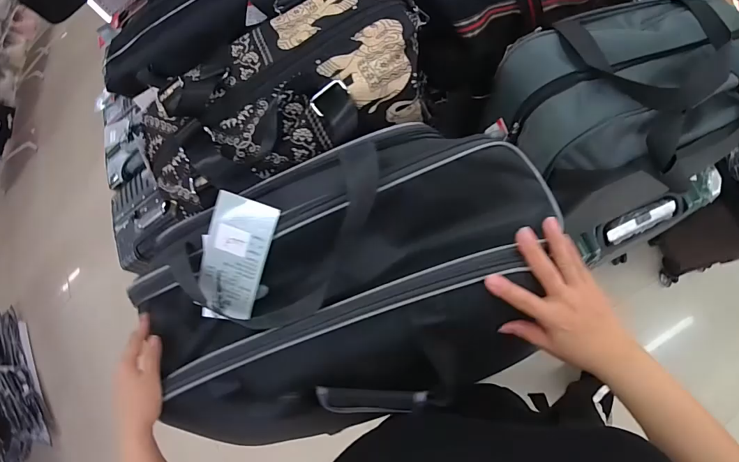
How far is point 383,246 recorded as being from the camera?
16.88 inches

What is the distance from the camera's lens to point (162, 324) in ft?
1.530

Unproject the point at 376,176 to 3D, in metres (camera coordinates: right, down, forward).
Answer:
(0.005, -0.048, 0.380)

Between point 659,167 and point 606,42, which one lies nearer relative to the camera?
point 659,167

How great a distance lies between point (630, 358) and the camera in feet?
1.039

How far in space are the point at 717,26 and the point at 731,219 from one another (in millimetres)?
486

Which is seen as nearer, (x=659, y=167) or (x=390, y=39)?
(x=659, y=167)

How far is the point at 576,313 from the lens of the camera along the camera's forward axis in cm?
35.1

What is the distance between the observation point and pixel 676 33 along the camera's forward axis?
408 mm

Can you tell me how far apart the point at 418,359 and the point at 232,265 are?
20.7 cm

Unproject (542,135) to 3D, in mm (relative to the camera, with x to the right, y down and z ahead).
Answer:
(180, -109, 429)

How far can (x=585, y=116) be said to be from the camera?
0.403 meters

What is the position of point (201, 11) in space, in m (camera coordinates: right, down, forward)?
(-0.319, -0.400, 0.658)

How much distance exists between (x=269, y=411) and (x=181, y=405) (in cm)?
10.0

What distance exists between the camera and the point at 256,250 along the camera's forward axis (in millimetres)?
412

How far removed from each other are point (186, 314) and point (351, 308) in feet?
0.708

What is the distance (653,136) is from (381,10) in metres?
0.350

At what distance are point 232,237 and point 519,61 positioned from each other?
365 mm

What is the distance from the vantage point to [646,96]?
0.402m

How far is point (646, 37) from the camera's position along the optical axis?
42.1 cm
